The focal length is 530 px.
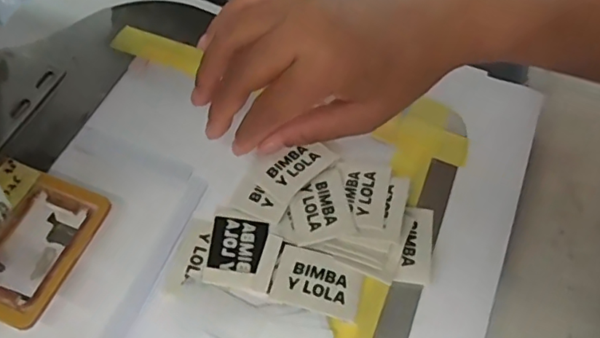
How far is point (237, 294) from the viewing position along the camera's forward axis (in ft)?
0.968

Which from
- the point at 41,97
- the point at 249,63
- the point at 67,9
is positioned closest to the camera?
the point at 249,63

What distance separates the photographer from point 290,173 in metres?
0.329

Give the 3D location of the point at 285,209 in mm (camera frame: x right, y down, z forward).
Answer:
(-8, 24, 319)

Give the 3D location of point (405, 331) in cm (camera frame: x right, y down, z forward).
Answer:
(5.7, 8.7, 28.8)

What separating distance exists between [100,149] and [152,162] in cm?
3.6

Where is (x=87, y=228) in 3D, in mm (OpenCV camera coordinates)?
(-118, 33, 296)

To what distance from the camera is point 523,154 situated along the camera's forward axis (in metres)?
0.360

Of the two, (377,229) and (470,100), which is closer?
(377,229)

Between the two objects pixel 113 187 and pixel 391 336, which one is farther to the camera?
pixel 113 187

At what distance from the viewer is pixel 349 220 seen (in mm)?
309

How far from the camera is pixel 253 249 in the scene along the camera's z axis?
30.9cm

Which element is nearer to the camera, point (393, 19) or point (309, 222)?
point (393, 19)

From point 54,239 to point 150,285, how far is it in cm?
6.7

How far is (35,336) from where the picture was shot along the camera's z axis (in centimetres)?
28.3

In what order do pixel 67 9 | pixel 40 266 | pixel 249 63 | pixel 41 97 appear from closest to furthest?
pixel 249 63, pixel 40 266, pixel 41 97, pixel 67 9

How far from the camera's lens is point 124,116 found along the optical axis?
364 millimetres

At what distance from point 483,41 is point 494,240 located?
121mm

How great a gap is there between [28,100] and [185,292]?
0.515ft

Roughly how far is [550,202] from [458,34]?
0.133m

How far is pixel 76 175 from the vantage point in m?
0.335

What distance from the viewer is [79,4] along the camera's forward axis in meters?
0.429

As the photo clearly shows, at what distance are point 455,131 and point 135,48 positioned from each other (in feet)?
0.777
